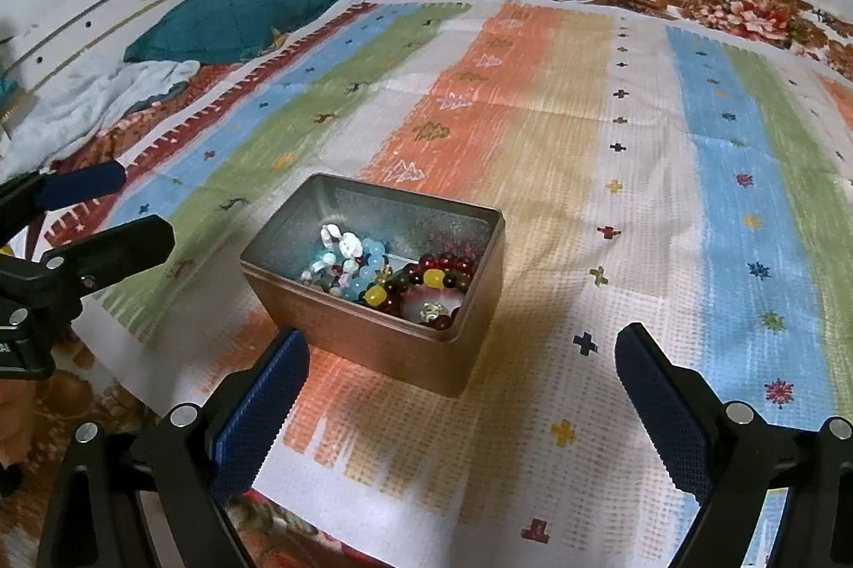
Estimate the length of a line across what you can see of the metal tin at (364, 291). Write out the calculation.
True size ≈ 11.1 cm
Endpoints: (341, 356), (401, 190)
Size in pixels = sqrt((401 - 341)^2 + (356 - 190)^2) = 177 px
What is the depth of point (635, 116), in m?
0.418
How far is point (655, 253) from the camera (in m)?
0.283
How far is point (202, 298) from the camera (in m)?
0.266
